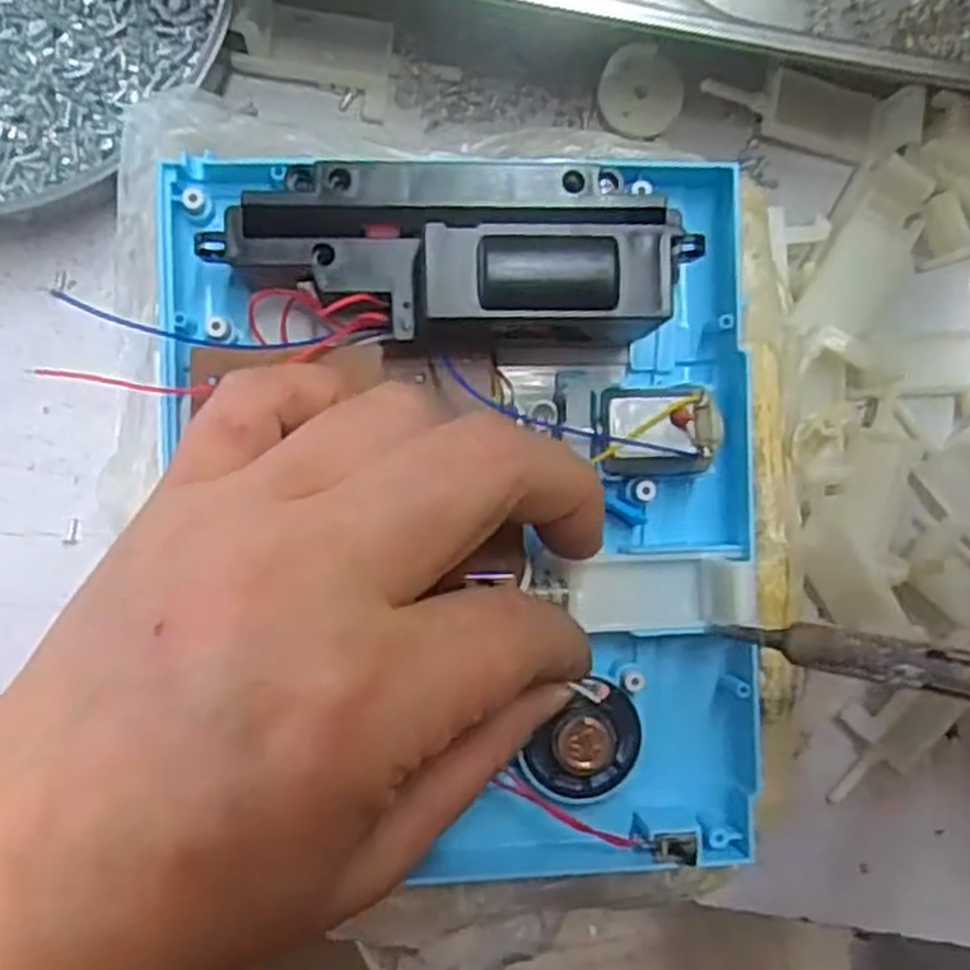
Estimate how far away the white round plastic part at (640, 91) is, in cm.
24.2
